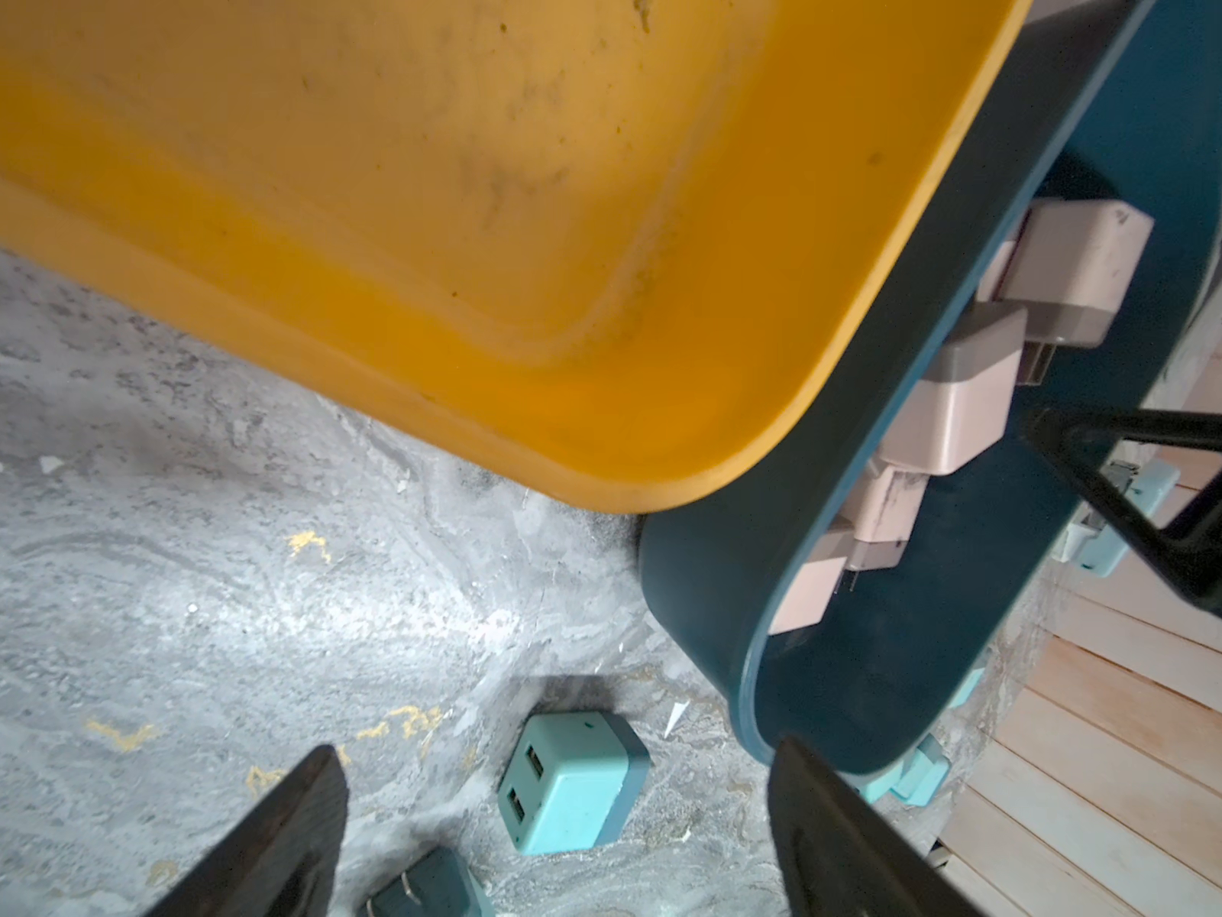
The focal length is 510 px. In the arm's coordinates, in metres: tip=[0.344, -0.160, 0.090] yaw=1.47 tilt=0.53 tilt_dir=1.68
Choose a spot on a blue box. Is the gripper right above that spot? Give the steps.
Blue box: pixel (577, 769)
Where the gripper would land: (436, 567)
Error right in the picture ≈ 0.036 m
Error up in the picture ≈ -0.075 m
Picture right, in the arm's axes = (cos(yaw), sin(yaw)) = (cos(1.47), sin(1.47)) = (0.101, 0.995)
Picture up, in the arm's axes = (-sin(yaw), cos(yaw)) = (-0.995, 0.101)
Move = error right * picture right + error up * picture up = 0.036 * (0.101, 0.995) + (-0.075) * (-0.995, 0.101) = (0.078, 0.028) m
New position = tip + move = (0.344, -0.160) + (0.078, 0.028) = (0.422, -0.132) m
Length of the move = sqrt(0.078^2 + 0.028^2) = 0.083 m
Lined up (within 0.02 m)? 0.083 >= 0.02, so no
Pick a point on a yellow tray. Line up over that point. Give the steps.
Yellow tray: pixel (547, 224)
Where the gripper would land: (436, 567)
Error right in the picture ≈ 0.035 m
Error up in the picture ≈ 0.089 m
Picture right, in the arm's axes = (cos(yaw), sin(yaw)) = (cos(1.47), sin(1.47)) = (0.101, 0.995)
Picture up, in the arm's axes = (-sin(yaw), cos(yaw)) = (-0.995, 0.101)
Move = error right * picture right + error up * picture up = 0.035 * (0.101, 0.995) + 0.089 * (-0.995, 0.101) = (-0.085, 0.044) m
New position = tip + move = (0.344, -0.160) + (-0.085, 0.044) = (0.259, -0.116) m
Length of the move = sqrt((-0.085)^2 + 0.044^2) = 0.096 m
Lined up before the move (within 0.02 m)? 0.096 >= 0.02, so no
